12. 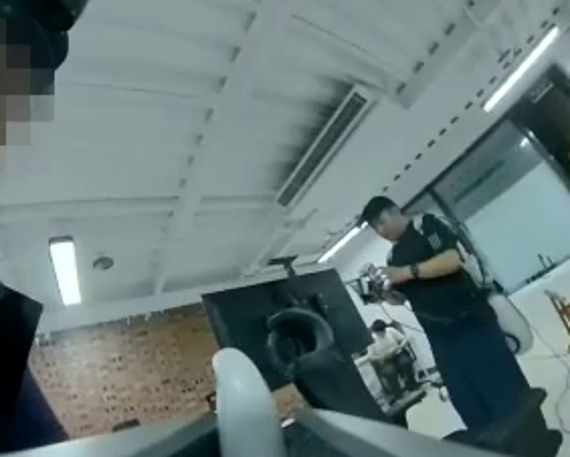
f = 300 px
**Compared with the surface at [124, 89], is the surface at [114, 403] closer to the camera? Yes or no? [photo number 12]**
No.

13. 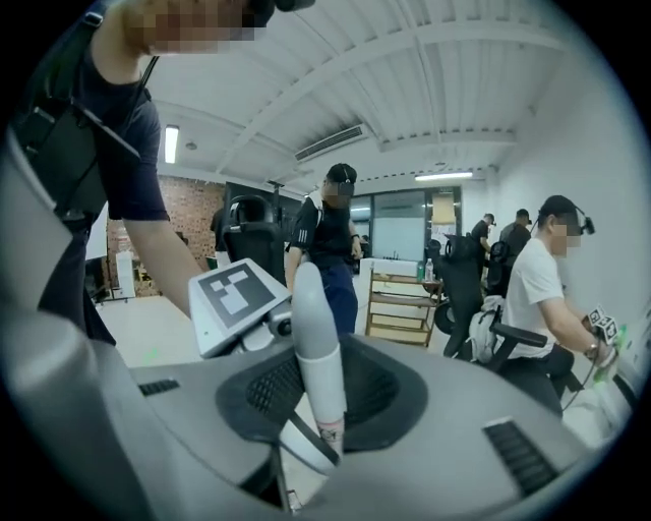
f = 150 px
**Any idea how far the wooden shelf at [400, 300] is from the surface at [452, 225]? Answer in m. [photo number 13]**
3.34 meters.

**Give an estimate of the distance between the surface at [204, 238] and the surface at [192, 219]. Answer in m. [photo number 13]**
0.54 meters.

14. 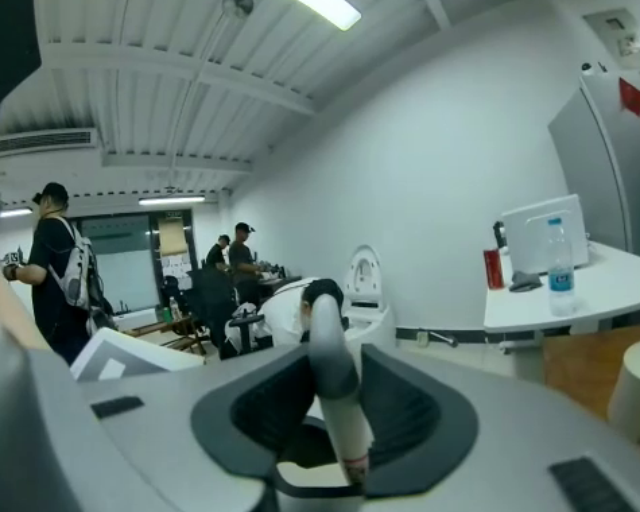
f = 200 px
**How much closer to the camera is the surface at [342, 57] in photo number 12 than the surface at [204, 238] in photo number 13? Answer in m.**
0.76 meters.

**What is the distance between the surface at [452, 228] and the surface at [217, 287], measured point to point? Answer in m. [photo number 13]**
4.65 meters.

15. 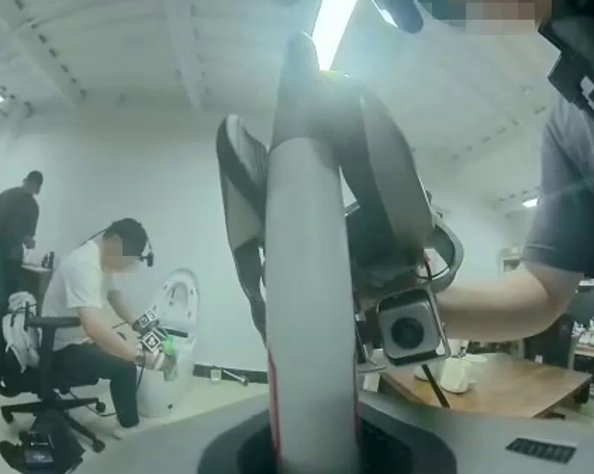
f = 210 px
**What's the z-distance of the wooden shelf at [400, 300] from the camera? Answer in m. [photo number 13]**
1.41 meters.

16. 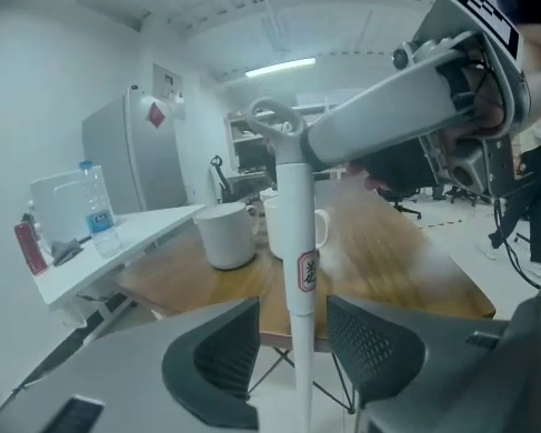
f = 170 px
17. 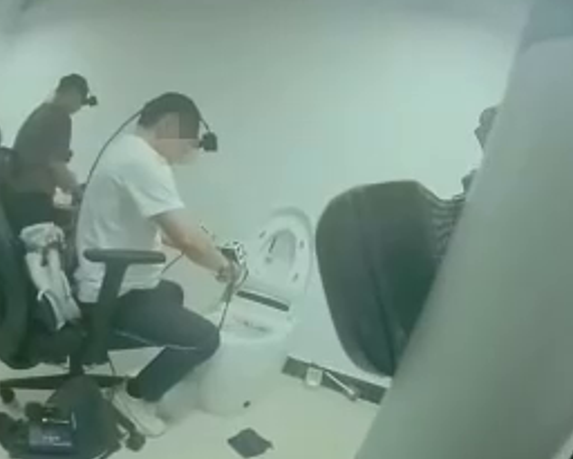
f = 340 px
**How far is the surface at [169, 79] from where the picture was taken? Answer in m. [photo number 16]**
1.50 meters.

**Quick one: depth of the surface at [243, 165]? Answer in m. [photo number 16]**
3.30 meters.

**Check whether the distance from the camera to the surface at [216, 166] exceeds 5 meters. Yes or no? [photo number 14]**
No.

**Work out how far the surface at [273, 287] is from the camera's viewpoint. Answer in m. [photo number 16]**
0.22 meters.

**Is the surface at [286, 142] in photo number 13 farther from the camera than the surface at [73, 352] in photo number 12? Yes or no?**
No.

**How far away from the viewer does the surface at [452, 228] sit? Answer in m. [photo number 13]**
3.22 meters.

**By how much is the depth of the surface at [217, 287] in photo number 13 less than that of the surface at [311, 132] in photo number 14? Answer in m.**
2.22 meters.

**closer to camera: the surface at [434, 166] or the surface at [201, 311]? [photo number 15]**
The surface at [201, 311].

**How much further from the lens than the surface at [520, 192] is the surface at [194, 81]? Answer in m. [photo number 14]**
0.34 meters.

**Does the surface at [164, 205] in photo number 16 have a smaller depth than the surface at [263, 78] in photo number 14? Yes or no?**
Yes.

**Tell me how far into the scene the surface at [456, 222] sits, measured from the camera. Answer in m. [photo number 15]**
2.41 meters.

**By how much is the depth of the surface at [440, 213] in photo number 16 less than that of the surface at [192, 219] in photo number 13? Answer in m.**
1.04 meters.

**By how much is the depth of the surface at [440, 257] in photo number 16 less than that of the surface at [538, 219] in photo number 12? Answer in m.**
3.35 meters.

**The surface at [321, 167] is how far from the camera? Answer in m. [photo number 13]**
3.11 meters.

